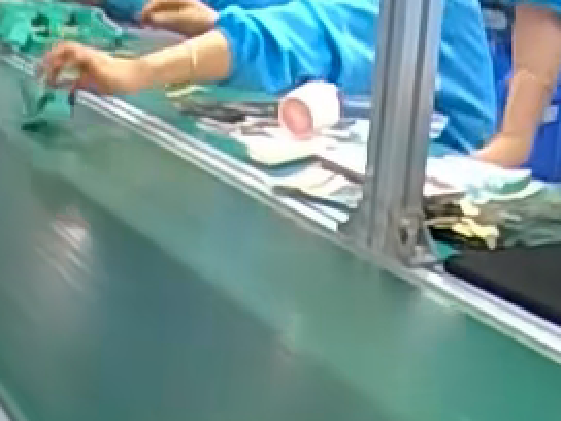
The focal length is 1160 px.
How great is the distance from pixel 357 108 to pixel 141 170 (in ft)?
1.00

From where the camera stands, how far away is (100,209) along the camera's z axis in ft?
4.12

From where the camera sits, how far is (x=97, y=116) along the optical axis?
162.9 cm

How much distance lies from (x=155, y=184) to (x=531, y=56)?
55.3 cm

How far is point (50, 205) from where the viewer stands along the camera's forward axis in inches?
47.67

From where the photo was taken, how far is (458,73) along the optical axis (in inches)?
69.13

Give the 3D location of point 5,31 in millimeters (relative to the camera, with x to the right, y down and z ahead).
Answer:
(-522, -340, 2166)

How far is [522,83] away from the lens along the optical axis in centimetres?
161.9

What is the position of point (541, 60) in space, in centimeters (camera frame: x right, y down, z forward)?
(33.9, -19.7, 159.6)

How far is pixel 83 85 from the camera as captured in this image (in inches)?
62.26

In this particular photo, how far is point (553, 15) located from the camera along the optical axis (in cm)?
159.5

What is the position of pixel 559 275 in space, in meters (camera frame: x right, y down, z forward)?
(0.239, 0.057, 1.050)

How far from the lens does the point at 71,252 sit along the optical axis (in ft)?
3.48

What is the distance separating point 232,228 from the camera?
121.1 cm
